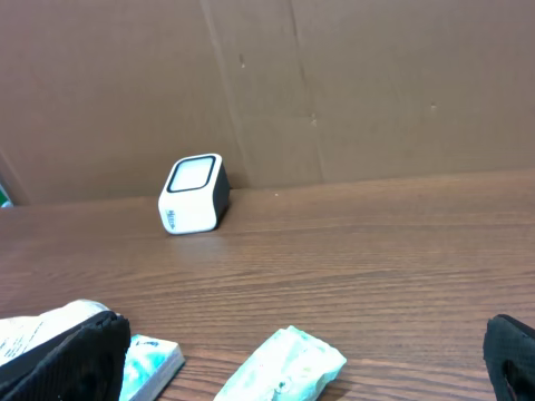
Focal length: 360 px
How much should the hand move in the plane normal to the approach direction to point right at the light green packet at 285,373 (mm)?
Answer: 21 to the left; 156 down
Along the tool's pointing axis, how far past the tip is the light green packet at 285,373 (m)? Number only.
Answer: 0.12
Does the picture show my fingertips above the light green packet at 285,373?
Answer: yes
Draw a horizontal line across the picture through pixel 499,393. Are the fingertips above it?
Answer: yes
